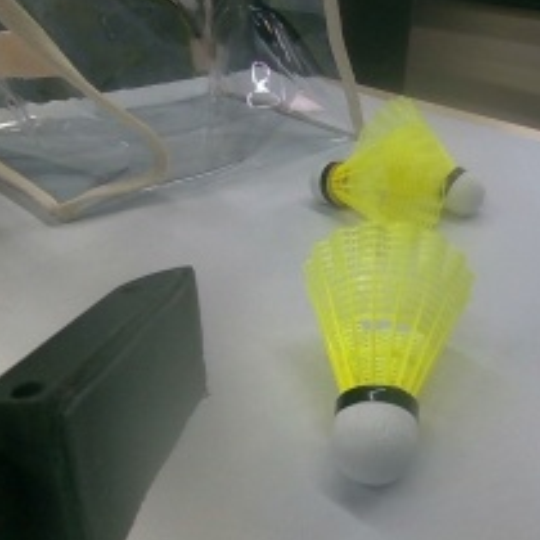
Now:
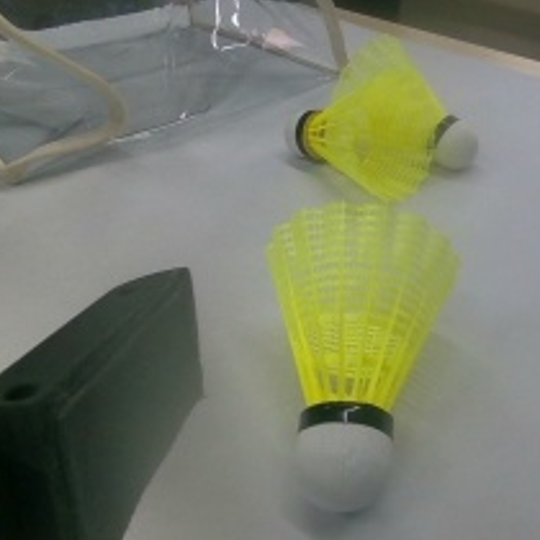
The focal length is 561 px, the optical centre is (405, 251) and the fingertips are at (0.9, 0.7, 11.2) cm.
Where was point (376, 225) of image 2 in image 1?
[403, 239]
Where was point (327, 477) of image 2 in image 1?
[362, 448]
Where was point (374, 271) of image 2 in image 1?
[402, 277]
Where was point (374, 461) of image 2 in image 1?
[403, 435]
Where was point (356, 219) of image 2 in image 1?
[385, 235]
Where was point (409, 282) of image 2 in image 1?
[431, 289]
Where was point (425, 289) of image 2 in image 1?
[445, 296]
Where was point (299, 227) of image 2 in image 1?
[336, 243]
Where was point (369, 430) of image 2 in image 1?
[398, 409]
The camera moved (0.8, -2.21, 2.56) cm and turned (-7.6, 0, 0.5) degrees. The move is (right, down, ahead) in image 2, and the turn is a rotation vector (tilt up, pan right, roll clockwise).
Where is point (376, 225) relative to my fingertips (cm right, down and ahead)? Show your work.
Same point in image 1: (403, 239)
Lens distortion: small
Without the rotation = (403, 239) rotated by (7.6, 0, -0.5) degrees = (403, 164)
Disparity in y = 164 - 225 = -61 px
Pixels from centre = 164 - 251 = -87 px
Depth = (focal length * move down - pixels from centre * move ahead) / disparity = (561 * (-2.21) - (-87) * 2.56) / (-61) = (-1239.81 - (-222.72)) / (-61) = -1017.09 / (-61) = 16.7 cm
Right of the camera = (x - centre x) * depth / focal length = (376 - 405) * 16.7 / 561 = -0.9 cm
Down from the camera = (y - centre y) * depth / focal length = (225 - 251) * 16.7 / 561 = -0.8 cm
Offset = (right, down, depth) - fingertips = (-0.9, -0.8, 16.7) - (0.9, 0.7, 11.2) = (-1.8, -1.5, 5.5) cm
Between the fingers? no
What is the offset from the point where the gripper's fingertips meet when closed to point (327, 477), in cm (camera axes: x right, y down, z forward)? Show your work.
Same point in image 1: (362, 448)
Lens distortion: small
Without the rotation = (362, 448) rotated by (7.6, 0, -0.5) degrees = (365, 368)
Disparity in y = 368 - 477 = -109 px
Pixels from centre = 368 - 251 = 117 px
Depth = (focal length * move down - pixels from centre * move ahead) / disparity = (561 * (-2.21) - 117 * 2.56) / (-109) = (-1239.81 - 299.52) / (-109) = -1539.33 / (-109) = 14.1 cm
Right of the camera = (x - centre x) * depth / focal length = (327 - 405) * 14.1 / 561 = -2.0 cm
Down from the camera = (y - centre y) * depth / focal length = (477 - 251) * 14.1 / 561 = 5.7 cm
Offset = (right, down, depth) - fingertips = (-2.0, 5.7, 14.1) - (0.9, 0.7, 11.2) = (-2.9, 5.0, 2.9) cm
Between the fingers? no
